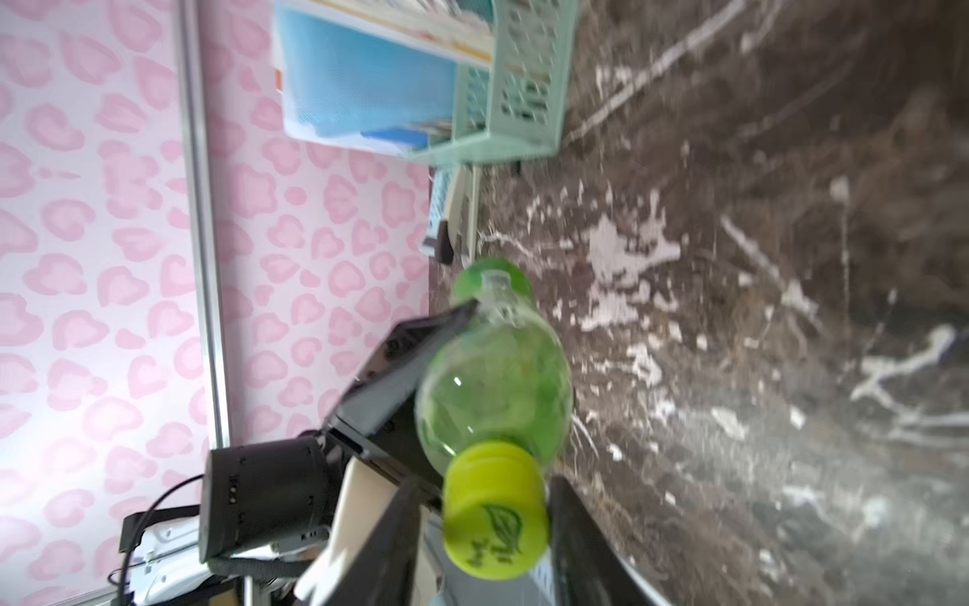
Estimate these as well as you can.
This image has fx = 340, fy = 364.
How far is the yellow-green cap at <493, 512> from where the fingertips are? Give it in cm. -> 1.0 cm in a straight line.
